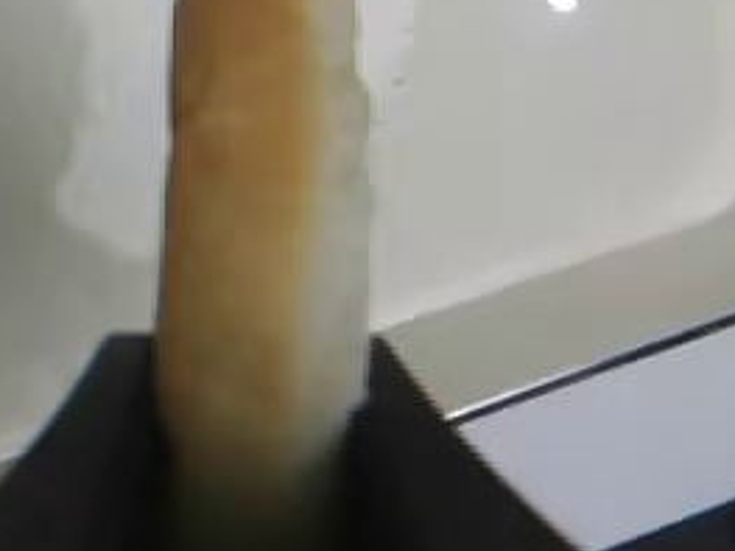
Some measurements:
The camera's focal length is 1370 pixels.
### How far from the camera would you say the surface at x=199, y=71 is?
0.11 m

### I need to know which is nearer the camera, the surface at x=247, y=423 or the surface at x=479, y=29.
the surface at x=247, y=423

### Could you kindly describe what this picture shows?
A blurred, elongated object, tan on one side and whitish on the other, appears between black gripper parts above a shiny, pale, rimmed surface.

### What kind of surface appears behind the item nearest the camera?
A glossy, off-white surface with a raised rim lies behind it.

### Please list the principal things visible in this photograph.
Tan and whitish elongated object, black gripper parts, glossy pale basin-like surface

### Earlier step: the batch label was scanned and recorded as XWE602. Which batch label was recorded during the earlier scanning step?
XWE602

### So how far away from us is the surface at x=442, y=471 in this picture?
0.09 m

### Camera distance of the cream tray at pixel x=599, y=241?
0.29 m

